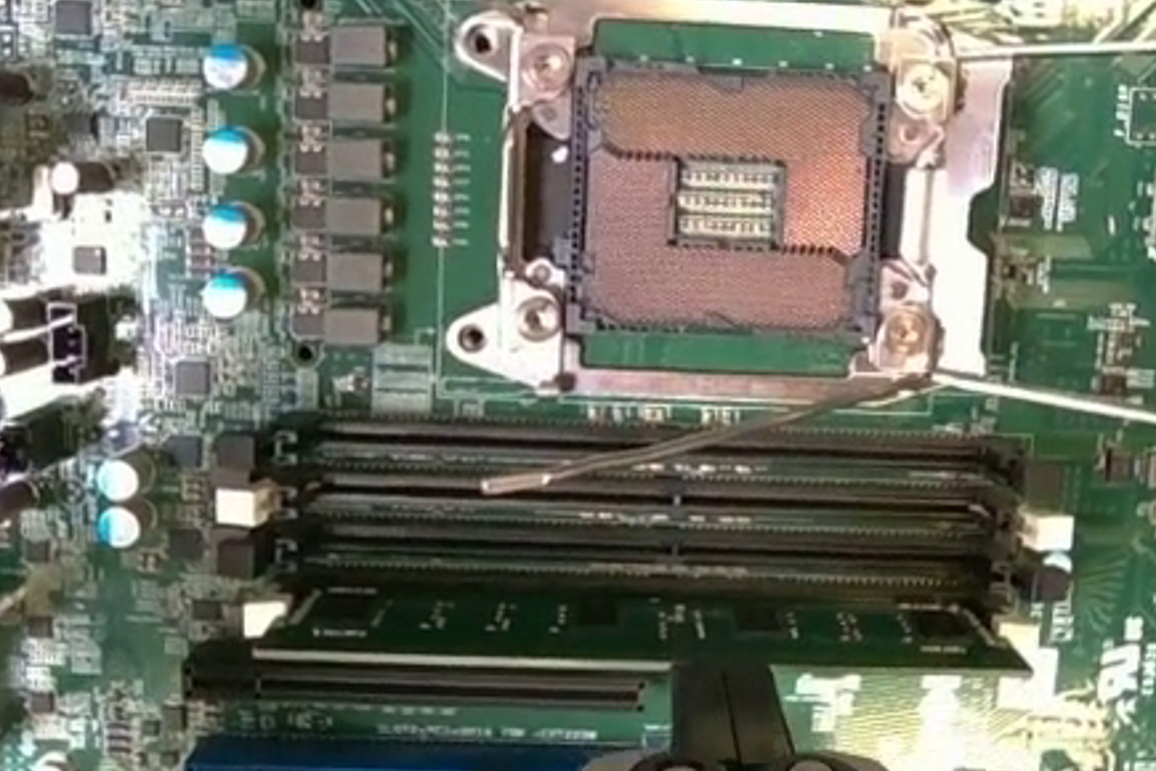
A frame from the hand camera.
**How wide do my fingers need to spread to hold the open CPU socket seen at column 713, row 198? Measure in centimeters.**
That'd be about 8.6 cm.

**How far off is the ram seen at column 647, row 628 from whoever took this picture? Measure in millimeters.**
Its depth is about 191 mm.

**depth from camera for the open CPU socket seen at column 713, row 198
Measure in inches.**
7.9 in, roughly.

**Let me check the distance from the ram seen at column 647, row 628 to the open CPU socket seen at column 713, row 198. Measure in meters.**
Around 0.081 m, point to point.

